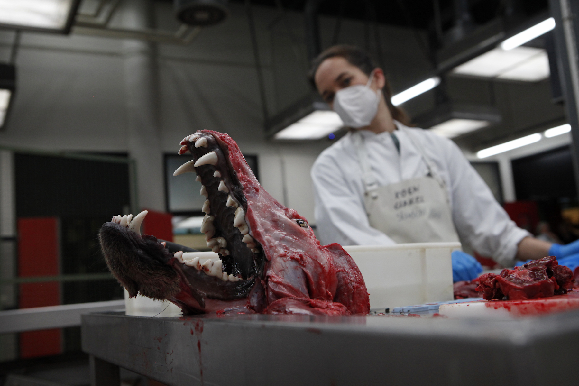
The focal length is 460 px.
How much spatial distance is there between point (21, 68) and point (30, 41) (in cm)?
44

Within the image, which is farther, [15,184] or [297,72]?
[297,72]

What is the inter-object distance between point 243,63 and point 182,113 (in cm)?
149

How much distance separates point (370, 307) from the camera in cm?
87

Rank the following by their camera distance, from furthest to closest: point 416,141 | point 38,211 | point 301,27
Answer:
point 301,27 > point 38,211 > point 416,141

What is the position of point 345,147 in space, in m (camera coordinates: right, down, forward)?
(0.26, -0.21, 2.16)

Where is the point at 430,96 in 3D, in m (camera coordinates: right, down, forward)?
(2.88, -1.97, 9.45)

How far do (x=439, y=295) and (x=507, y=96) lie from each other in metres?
9.93

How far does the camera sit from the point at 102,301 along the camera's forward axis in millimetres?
4480

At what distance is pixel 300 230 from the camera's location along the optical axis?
68 cm

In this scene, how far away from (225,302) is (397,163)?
1545 mm

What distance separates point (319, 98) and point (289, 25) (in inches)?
108

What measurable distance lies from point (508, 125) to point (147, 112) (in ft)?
23.9

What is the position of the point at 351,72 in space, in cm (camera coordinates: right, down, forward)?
(30, -59, 224)

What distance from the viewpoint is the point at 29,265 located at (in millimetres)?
4691

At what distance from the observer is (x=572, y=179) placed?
30.5 ft

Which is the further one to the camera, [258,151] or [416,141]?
[258,151]

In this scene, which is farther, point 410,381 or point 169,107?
point 169,107

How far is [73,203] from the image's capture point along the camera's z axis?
15.1 ft

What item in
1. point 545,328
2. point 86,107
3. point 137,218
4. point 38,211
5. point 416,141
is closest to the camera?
point 545,328

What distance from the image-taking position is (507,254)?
76.2 inches

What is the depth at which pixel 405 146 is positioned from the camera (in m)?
2.06

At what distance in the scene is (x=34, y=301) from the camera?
14.9 feet
